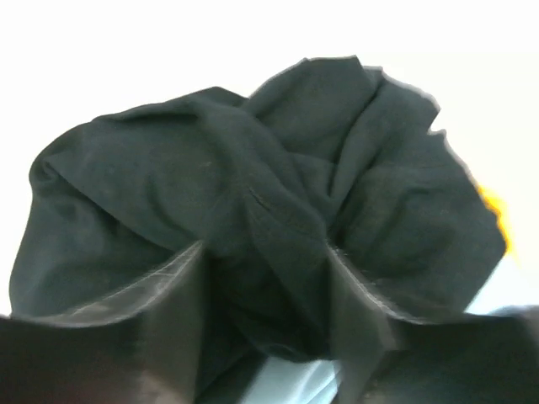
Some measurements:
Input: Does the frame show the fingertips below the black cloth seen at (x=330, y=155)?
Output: yep
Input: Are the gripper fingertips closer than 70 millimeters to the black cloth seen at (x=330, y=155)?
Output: yep
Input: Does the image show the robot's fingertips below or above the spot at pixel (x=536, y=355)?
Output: above
